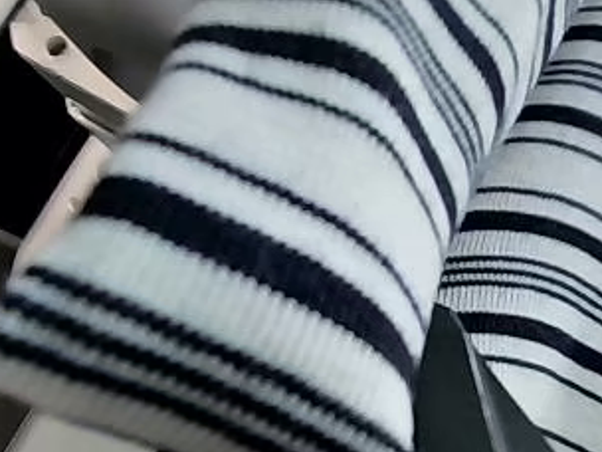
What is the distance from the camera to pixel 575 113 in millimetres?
99

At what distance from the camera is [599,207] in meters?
0.096

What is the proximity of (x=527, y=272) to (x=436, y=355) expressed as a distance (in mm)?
40

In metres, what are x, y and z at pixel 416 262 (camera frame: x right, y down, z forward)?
(0.012, 0.004, 0.062)

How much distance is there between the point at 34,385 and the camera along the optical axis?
54mm

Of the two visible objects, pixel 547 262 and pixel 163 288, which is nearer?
pixel 163 288

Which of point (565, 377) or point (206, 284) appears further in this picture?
point (565, 377)

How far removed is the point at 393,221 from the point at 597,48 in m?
0.069

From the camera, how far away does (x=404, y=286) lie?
60 mm

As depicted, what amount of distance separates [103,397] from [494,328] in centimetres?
6.3

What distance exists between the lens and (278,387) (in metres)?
0.051

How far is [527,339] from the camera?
95 mm

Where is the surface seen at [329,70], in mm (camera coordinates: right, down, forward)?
(3, -16, 62)

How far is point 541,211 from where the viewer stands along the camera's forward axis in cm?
9.8

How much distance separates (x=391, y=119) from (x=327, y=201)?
12 millimetres

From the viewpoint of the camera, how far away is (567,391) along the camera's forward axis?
9.4cm

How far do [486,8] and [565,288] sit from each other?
0.152 feet

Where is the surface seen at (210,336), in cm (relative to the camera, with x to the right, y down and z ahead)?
(-0.8, 1.0, 5.2)

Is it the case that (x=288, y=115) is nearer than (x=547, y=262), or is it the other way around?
(x=288, y=115)

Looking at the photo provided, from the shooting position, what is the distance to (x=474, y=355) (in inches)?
2.53
